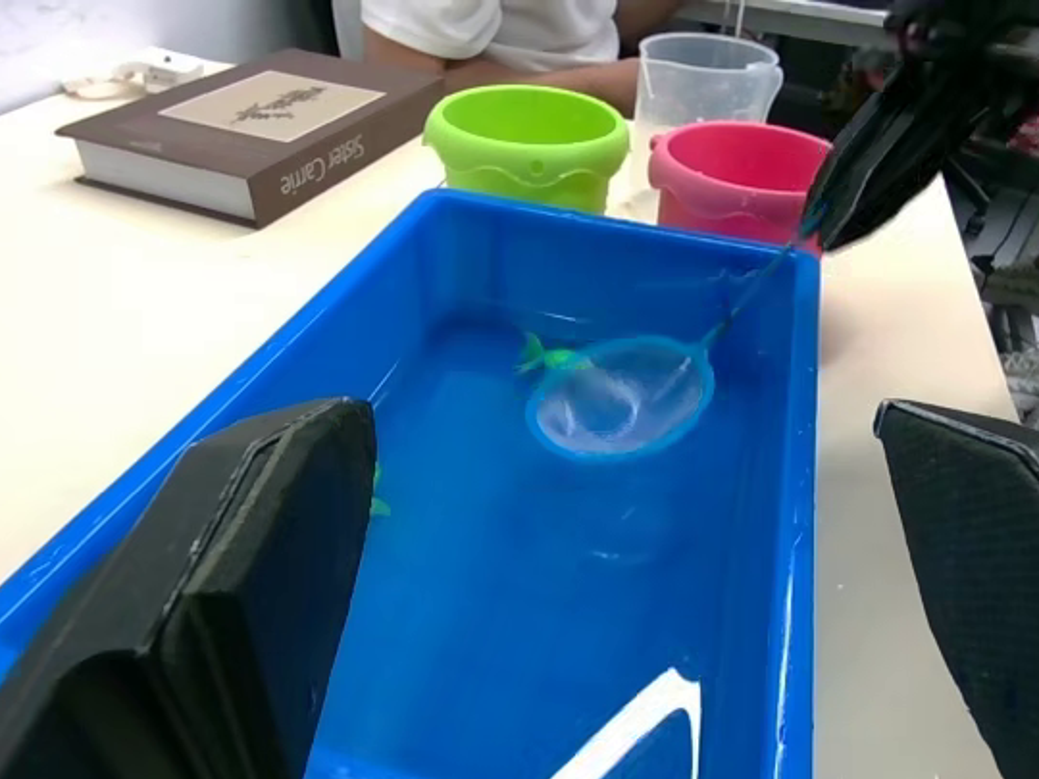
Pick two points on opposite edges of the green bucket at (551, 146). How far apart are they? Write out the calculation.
Real span ≈ 10.6 cm
Edges: (428, 124), (625, 160)
Apparent span = sqrt((625 - 428)^2 + (160 - 124)^2) = 200 px
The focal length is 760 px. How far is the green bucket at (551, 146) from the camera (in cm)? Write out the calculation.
Distance = focal length * real span / apparent span = 760 * 10.6 / 200 = 40.3 cm
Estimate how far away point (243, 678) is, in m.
0.061
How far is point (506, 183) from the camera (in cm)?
38.1
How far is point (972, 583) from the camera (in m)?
0.078
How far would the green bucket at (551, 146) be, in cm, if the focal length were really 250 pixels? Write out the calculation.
Distance = focal length * real span / apparent span = 250 * 10.6 / 200 = 13.2 cm
